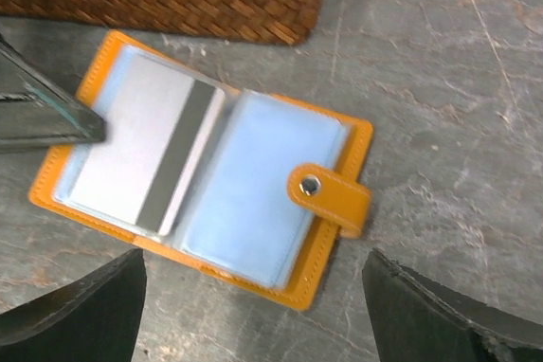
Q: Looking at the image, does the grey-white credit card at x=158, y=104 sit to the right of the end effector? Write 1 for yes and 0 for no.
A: 0
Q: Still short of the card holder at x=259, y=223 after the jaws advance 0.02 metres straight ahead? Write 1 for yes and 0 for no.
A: 1
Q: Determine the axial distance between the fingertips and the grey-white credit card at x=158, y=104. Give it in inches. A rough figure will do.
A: 4
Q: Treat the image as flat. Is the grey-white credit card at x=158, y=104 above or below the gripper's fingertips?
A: above
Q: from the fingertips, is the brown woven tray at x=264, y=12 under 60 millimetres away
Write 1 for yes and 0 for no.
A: 0
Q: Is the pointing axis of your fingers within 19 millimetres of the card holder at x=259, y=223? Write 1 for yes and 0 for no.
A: 0
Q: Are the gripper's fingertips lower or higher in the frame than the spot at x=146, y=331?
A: higher
